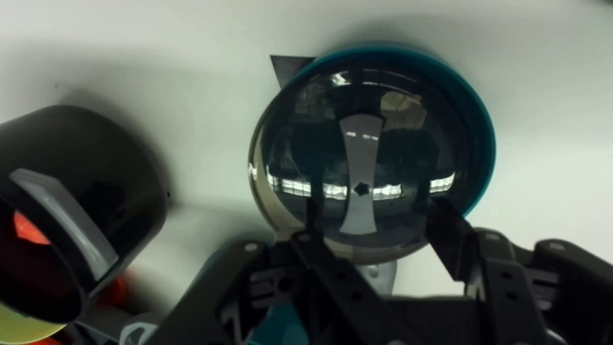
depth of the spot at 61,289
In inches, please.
8.9
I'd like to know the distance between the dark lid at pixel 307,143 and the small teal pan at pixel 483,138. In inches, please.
3.1
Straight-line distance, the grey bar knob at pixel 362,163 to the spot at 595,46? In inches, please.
4.3
